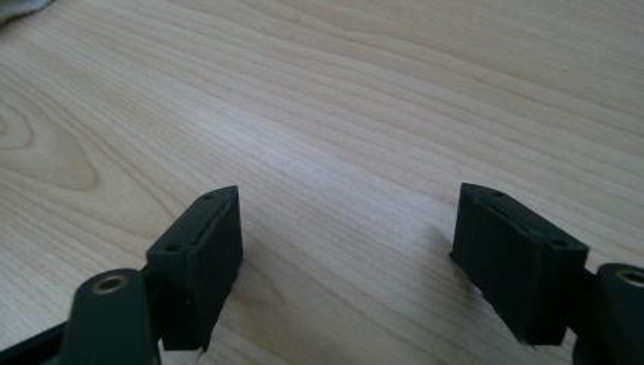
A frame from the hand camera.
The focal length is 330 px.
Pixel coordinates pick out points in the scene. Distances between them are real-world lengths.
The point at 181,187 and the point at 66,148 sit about 0.05 meters from each other.
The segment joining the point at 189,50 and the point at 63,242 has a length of 0.10 meters.
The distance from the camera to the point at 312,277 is 0.10 meters.
